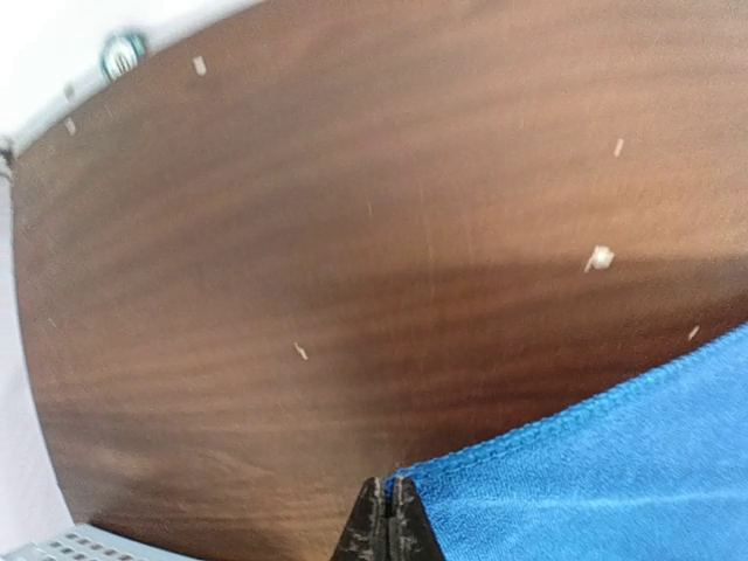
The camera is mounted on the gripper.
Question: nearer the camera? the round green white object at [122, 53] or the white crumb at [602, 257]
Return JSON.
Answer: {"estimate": "white crumb"}

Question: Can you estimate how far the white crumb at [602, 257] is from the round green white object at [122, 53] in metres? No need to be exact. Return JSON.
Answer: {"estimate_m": 0.30}

